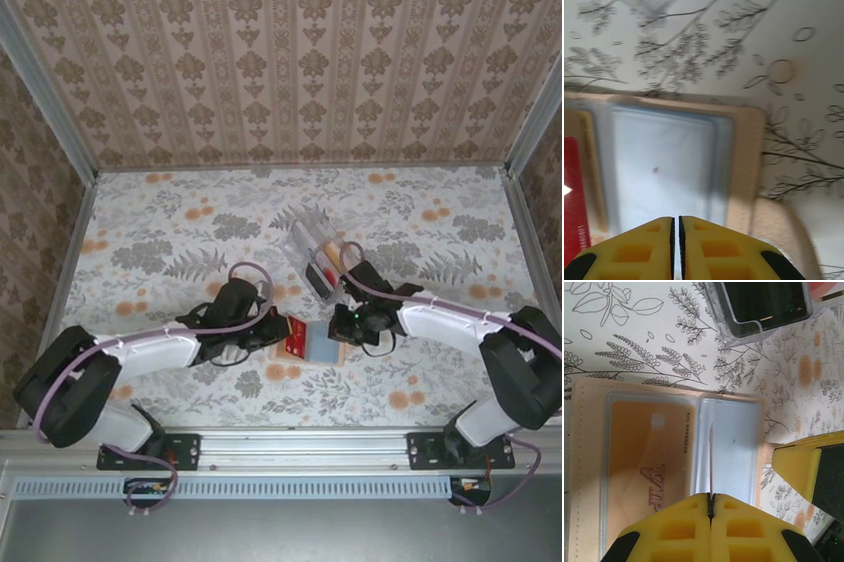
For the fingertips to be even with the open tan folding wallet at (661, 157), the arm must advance 3.0cm.
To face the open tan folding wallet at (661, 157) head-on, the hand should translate 0.7cm left and 1.6cm up.
